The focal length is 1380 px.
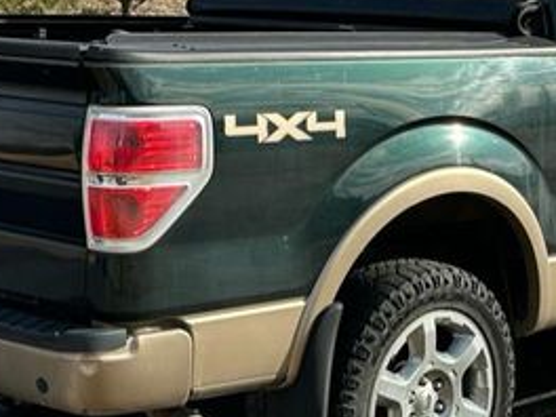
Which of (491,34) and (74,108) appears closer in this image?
(74,108)

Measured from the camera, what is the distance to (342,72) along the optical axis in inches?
155

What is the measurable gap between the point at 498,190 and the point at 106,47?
145 cm

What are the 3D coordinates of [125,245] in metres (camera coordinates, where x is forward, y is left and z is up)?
(3.56, 0.39, -0.09)

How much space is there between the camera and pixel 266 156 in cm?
376

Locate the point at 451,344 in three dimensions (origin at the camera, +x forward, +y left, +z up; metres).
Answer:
(4.39, -0.55, -0.43)

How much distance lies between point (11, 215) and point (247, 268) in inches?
25.8

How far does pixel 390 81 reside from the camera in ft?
13.3

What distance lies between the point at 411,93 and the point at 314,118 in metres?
0.39

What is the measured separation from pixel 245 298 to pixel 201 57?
669 mm

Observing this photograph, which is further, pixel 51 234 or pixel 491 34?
pixel 491 34

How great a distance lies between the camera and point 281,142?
3.79m

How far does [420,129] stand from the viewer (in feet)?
13.6

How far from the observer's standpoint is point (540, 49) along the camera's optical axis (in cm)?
452

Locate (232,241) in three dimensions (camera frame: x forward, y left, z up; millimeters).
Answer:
(3734, 121, -87)

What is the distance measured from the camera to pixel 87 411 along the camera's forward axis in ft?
11.9

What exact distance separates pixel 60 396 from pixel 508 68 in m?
1.78

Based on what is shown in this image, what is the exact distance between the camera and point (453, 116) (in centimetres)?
425

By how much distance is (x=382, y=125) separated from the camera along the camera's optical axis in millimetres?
4044

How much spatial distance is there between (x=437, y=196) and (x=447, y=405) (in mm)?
678
